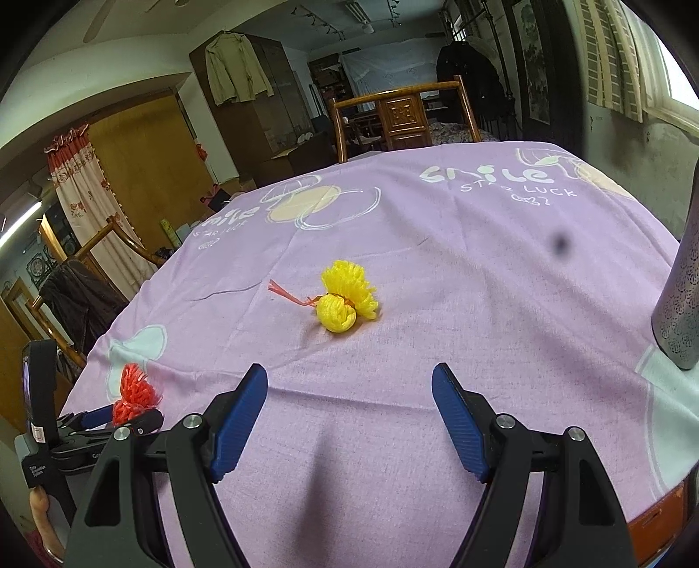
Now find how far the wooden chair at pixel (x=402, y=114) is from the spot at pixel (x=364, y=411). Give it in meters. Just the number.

1.092

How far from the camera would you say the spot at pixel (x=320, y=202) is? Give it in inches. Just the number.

18.6

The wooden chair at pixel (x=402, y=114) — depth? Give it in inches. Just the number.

34.5

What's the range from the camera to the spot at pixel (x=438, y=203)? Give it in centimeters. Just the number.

33.3

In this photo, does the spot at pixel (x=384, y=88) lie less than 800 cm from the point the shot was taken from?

Yes

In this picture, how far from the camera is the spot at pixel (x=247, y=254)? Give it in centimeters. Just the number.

39.4

